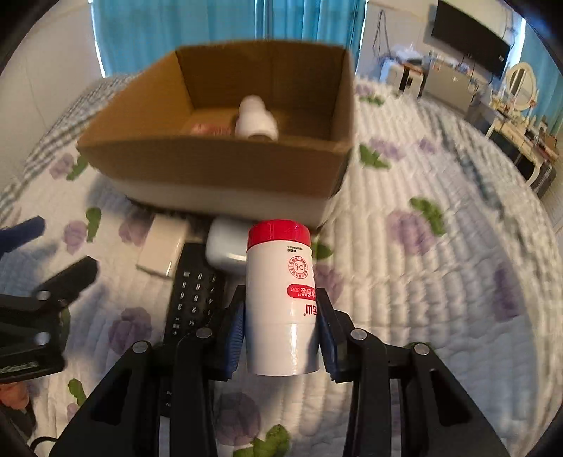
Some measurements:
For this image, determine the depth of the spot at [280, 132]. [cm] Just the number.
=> 24.4
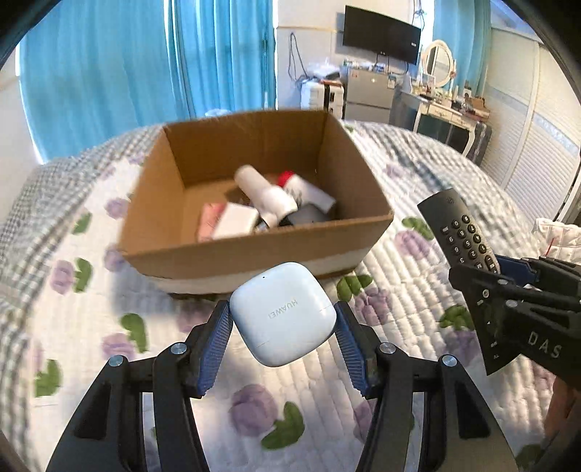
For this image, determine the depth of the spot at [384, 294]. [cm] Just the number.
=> 21.9
